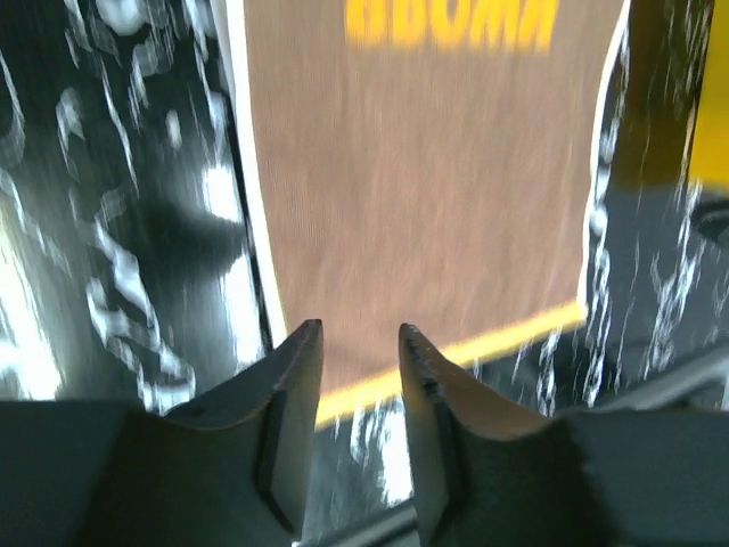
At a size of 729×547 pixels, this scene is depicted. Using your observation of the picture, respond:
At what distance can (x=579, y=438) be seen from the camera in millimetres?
34

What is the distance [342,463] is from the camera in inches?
11.19

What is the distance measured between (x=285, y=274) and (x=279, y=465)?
0.15 metres

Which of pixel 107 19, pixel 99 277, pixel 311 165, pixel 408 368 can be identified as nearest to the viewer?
pixel 408 368

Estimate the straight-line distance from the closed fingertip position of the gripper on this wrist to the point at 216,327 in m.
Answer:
0.10

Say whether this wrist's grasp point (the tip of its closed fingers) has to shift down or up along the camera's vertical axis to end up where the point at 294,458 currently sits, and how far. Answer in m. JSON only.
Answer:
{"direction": "down", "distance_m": 0.023}

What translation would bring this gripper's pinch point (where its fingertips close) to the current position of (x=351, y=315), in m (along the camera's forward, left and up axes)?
(0.103, 0.006, -0.002)

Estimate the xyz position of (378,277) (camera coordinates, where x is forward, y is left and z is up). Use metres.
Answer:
(0.255, -0.007, 0.000)

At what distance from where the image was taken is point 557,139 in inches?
11.69

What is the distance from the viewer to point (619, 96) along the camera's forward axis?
12.84 inches

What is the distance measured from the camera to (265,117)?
0.21 m

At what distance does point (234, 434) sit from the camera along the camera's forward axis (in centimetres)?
5.6

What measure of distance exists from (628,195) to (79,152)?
0.38 m

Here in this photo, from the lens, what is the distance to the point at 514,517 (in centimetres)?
4.8

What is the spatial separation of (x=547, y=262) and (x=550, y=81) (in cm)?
12.5

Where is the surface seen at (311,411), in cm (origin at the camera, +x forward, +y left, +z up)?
(13.2, 1.6, -4.0)

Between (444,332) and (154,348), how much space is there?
173mm

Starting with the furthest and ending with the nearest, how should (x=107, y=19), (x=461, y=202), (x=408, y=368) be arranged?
(x=461, y=202) > (x=107, y=19) > (x=408, y=368)

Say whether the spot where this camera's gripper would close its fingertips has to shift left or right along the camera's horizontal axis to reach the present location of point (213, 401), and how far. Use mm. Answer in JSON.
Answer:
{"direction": "left", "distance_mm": 25}

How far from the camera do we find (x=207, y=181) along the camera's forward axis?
20.5 centimetres

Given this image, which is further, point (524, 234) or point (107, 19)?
point (524, 234)

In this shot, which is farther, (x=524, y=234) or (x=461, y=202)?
(x=524, y=234)

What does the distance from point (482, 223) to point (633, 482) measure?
267mm

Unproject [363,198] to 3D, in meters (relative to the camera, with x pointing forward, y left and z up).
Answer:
(0.239, 0.001, 0.042)

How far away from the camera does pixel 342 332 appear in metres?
0.25

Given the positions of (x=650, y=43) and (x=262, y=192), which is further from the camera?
(x=650, y=43)

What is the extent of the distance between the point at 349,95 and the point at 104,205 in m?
0.12
